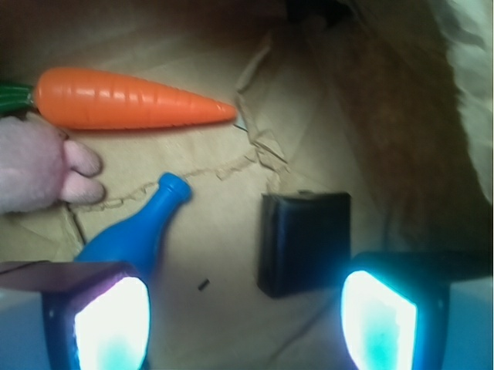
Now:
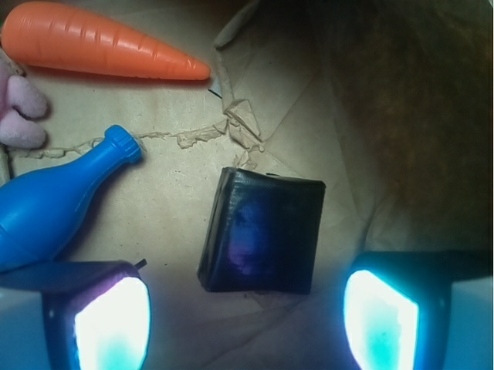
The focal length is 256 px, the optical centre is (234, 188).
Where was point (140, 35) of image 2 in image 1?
[173, 91]
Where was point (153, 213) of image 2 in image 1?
[207, 239]
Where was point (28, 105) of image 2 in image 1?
[87, 165]
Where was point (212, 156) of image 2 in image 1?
[248, 182]
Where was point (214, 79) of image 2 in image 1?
[237, 115]
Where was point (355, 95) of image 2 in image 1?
[360, 109]
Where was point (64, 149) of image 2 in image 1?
[121, 199]
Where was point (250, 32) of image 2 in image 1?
[262, 69]
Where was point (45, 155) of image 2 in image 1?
[105, 206]
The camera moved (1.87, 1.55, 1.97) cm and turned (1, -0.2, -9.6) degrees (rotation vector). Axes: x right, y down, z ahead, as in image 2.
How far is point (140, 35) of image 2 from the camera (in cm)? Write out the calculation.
In image 1: (173, 91)
Lens distortion: too large to triangulate
Depth by eye ≈ 10.3 cm
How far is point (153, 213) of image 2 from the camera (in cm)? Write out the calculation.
In image 1: (207, 239)
Lens distortion: small
With the camera's turn undone = (207, 239) rotated by (-1, 0.2, 9.6) degrees = (199, 238)
Disparity in x = 199 - 153 = 46 px
Pixels from centre = 199 - 234 = -35 px
Depth = (focal length × move right - pixels from centre × move ahead) / disparity = (256 × 1.87 - (-35) × 1.97) / 46 = (478.72 - (-68.95)) / 46 = 547.67 / 46 = 11.9 cm
